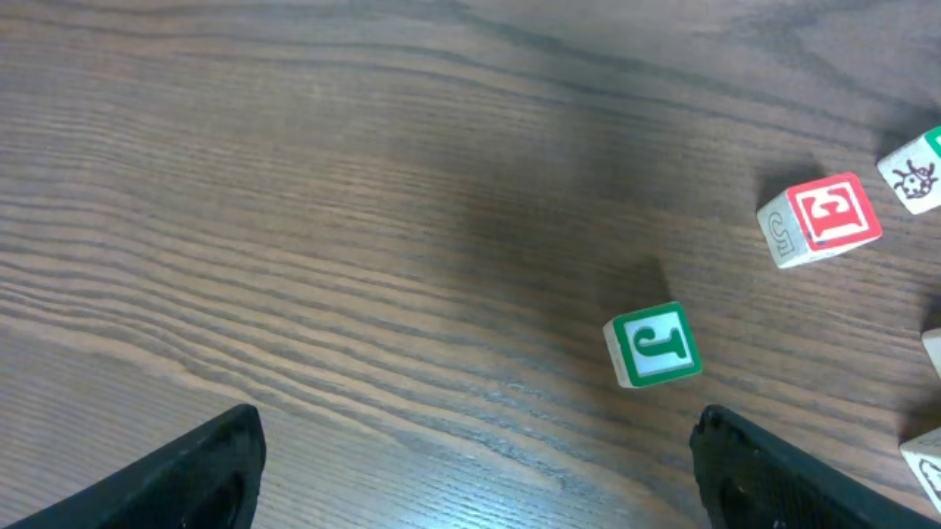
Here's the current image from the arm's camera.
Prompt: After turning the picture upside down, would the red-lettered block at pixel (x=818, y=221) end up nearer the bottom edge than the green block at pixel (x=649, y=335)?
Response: Yes

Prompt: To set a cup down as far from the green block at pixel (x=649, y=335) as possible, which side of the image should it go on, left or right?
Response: Left

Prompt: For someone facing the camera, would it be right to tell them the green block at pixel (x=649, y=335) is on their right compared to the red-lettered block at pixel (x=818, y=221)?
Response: Yes

